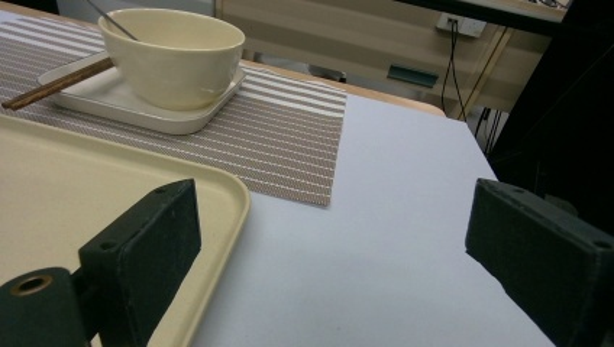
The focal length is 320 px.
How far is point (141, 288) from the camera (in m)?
0.067
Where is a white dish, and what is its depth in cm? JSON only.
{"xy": [109, 103], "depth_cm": 27.8}
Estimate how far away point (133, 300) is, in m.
0.064
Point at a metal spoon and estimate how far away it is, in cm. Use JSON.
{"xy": [120, 26], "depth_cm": 27.8}
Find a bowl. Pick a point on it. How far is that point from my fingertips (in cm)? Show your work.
Where the fingertips would meet: pixel (331, 191), depth ≈ 11.2 cm
Bowl: pixel (177, 65), depth ≈ 24.5 cm
Ahead = object depth - fingertip depth = 24.5 - 11.2 = 13.3 cm
Right of the fingertips ≈ -10.9 cm
Down from the fingertips ≈ -9.0 cm
Straight-line distance = sqrt(ahead^2 + right^2 + down^2) = sqrt(13.3^2 + (-10.9)^2 + (-9.0)^2) = 19.4 cm
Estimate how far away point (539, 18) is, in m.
0.909
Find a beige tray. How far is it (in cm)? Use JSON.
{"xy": [76, 177], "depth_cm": 20.1}
